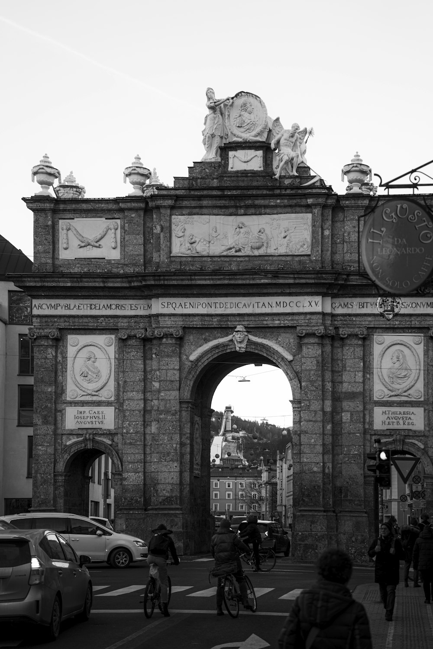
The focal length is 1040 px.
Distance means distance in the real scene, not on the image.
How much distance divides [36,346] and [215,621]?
80.9 ft

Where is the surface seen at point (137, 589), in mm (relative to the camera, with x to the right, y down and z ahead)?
(-1866, 6297, 24719)

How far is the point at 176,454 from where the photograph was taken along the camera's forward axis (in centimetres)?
4056

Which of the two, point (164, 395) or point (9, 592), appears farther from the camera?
point (164, 395)

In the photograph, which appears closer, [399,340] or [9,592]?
[9,592]

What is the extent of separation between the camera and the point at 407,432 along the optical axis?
1593 inches

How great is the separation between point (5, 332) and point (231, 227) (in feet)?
62.1

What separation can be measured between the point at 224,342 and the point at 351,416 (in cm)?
576

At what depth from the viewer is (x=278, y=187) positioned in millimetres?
41094

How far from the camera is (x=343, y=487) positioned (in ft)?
132

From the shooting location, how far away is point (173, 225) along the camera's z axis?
41.5 meters

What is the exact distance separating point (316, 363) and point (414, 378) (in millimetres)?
3900

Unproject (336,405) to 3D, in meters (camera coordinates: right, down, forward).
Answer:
(4.69, 3.18, 40.75)

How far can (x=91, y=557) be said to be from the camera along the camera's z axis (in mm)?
32219

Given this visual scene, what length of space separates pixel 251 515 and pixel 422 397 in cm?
1143

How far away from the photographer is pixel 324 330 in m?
40.5

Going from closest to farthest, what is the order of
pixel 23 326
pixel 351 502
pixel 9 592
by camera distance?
pixel 9 592, pixel 351 502, pixel 23 326

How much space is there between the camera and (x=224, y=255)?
4128 centimetres

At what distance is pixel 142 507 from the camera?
4038 cm

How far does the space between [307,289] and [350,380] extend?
392 cm

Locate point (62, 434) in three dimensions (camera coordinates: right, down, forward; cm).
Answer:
(-619, 442, 4172)

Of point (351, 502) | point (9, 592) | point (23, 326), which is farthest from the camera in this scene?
point (23, 326)

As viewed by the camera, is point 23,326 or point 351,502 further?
point 23,326
